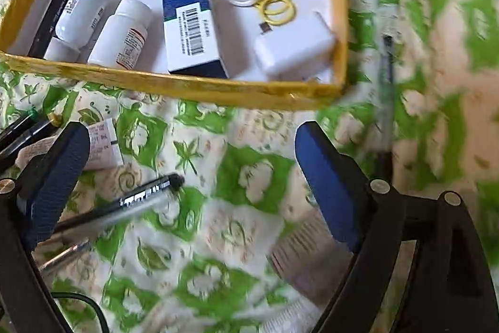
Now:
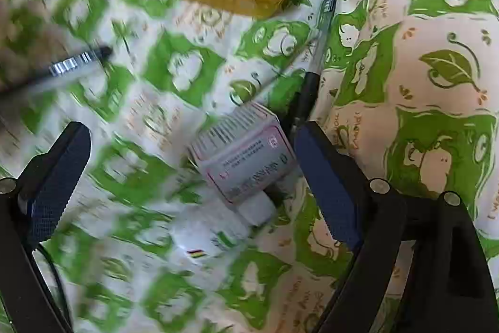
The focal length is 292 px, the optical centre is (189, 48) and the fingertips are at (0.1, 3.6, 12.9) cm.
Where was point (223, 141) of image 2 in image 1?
[304, 248]
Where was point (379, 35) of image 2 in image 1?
[446, 106]
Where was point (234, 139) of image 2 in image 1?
[316, 244]
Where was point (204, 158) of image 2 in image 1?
[286, 270]
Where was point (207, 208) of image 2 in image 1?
[295, 308]
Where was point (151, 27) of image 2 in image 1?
[215, 143]
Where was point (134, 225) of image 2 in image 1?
out of view
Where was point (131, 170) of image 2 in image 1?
[215, 285]
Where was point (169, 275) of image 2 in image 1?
out of view
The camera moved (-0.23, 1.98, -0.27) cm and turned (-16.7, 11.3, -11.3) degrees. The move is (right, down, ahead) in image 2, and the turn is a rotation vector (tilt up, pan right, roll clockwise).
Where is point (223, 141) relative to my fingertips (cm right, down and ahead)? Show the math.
Match in image 1: (304, 248)
Lens distortion: too large to triangulate
Depth ≈ 14.0 cm
Right of the camera ≈ 1.7 cm
Down from the camera ≈ 4.7 cm
From the fingertips = (right, down, depth) − fingertips = (1.7, 4.7, 14.0) − (0.1, 3.6, 12.9) = (1.6, 1.1, 1.1) cm
Between the fingers? maybe
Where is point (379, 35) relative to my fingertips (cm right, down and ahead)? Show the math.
Match in image 1: (446, 106)
Lens distortion: too large to triangulate
Depth ≈ 11.3 cm
Right of the camera ≈ 8.7 cm
Down from the camera ≈ -0.6 cm
From the fingertips = (right, down, depth) − fingertips = (8.7, -0.6, 11.3) − (0.1, 3.6, 12.9) = (8.6, -4.2, -1.6) cm
Between the fingers? no
